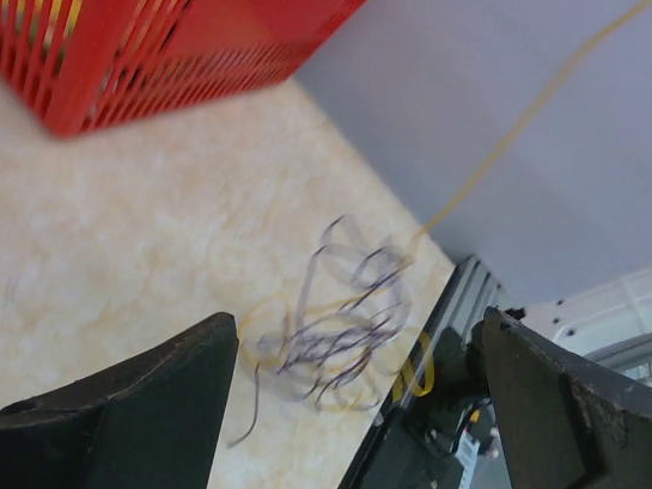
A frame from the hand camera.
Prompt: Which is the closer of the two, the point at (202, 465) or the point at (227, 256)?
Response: The point at (202, 465) is nearer the lens.

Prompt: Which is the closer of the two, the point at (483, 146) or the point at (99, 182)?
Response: The point at (99, 182) is nearer the lens.

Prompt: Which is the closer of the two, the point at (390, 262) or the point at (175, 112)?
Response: The point at (175, 112) is nearer the lens.

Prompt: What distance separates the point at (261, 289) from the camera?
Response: About 50 centimetres from the camera.

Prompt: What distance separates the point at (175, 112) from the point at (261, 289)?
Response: Straight line: 24 centimetres.

